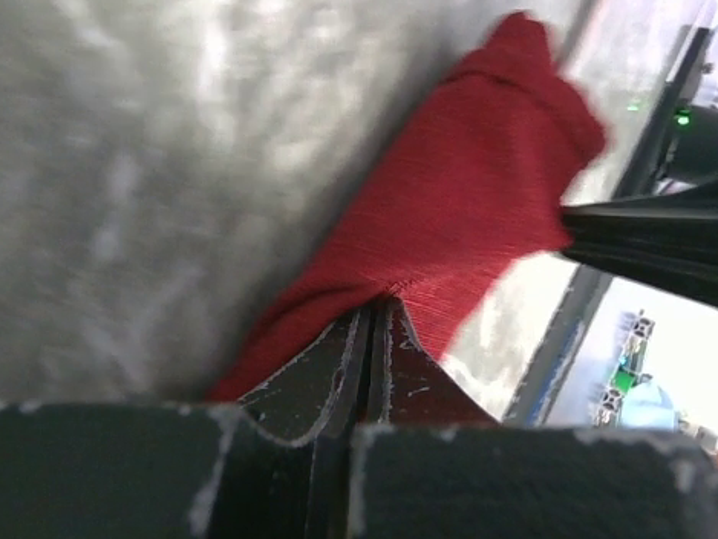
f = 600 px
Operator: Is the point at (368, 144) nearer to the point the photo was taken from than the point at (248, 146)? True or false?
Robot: false
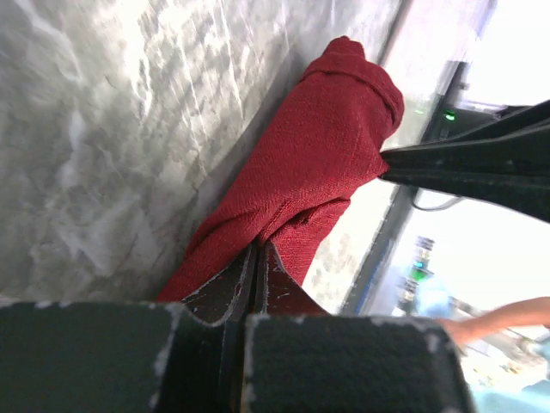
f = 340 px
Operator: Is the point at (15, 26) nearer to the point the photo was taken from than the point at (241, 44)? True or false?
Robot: true
